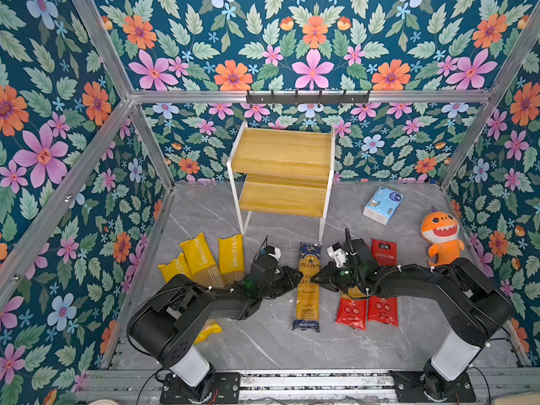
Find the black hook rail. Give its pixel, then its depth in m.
(272, 98), 0.934 m
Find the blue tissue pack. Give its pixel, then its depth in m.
(384, 204), 1.088 m
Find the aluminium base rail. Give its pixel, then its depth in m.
(260, 388), 0.769 m
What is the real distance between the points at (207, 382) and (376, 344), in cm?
46.9
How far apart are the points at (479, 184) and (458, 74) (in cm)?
39.4
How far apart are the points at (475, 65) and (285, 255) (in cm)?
85.2
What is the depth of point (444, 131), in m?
1.071
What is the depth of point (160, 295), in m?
0.495
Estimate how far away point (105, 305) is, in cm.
86.6
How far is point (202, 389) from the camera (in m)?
0.657
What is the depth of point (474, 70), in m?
0.897
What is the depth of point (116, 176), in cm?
92.8
